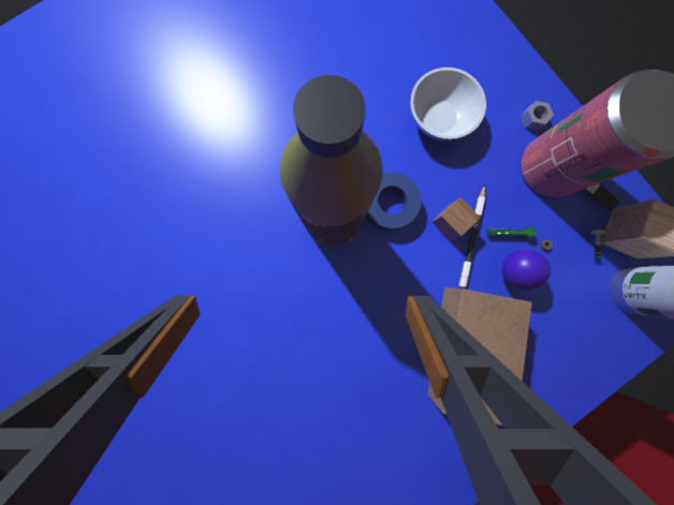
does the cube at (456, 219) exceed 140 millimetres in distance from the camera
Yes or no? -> Yes.
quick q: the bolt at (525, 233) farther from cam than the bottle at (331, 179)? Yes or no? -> Yes.
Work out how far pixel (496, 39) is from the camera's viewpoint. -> 339 millimetres.
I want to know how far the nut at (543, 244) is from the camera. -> 310 millimetres.
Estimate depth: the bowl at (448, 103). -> 326 millimetres.
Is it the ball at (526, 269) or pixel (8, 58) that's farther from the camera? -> Pixel (8, 58).
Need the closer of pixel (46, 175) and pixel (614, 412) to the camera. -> Pixel (46, 175).
